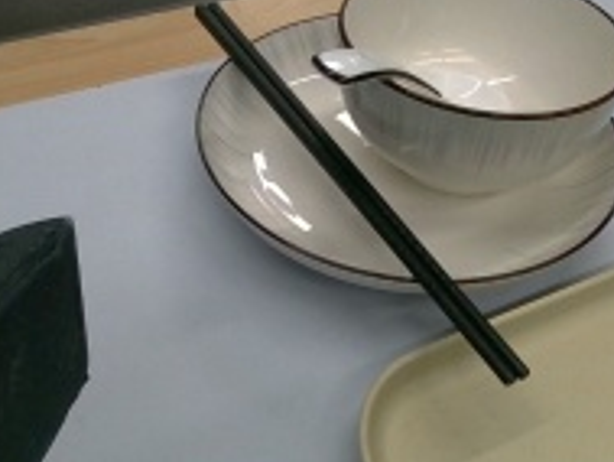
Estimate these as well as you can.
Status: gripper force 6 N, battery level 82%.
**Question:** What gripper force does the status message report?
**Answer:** The reported gripper force is 6 N.

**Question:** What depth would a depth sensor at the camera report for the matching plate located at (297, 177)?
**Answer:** 0.305 m

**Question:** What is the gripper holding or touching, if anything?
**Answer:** The gripper doesn't appear to be holding or touching anything.

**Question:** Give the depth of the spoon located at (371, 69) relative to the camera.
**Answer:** 0.228 m

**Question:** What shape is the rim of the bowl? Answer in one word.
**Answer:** Round

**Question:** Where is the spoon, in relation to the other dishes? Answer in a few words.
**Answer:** In the bowl

